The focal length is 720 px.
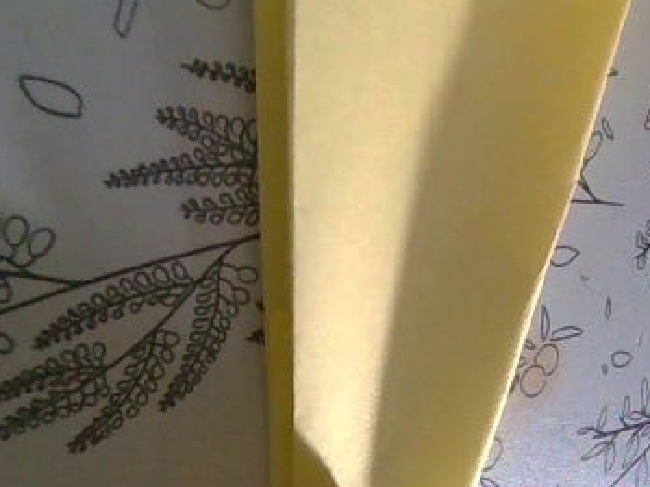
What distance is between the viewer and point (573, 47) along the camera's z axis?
0.330 ft

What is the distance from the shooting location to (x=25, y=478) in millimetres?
69

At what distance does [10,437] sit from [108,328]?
0.013 m

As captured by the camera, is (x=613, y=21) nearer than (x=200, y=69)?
No

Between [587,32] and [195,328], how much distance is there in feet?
0.225

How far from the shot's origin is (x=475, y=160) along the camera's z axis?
0.305 feet

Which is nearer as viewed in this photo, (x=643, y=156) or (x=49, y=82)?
(x=49, y=82)

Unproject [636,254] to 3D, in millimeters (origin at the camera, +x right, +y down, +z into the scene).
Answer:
(50, 2, 113)

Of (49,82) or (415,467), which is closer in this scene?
(49,82)

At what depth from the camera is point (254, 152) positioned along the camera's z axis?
7.8 centimetres

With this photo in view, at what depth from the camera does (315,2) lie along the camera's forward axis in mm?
79

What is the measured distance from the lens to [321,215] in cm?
8.2

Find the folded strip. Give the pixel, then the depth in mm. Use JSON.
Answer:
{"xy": [412, 197], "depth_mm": 88}

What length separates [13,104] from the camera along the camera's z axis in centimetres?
6.7

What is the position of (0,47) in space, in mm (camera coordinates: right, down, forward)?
(-28, -17, 66)

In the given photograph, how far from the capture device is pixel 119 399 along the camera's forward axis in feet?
0.239

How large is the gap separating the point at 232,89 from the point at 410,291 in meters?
0.032
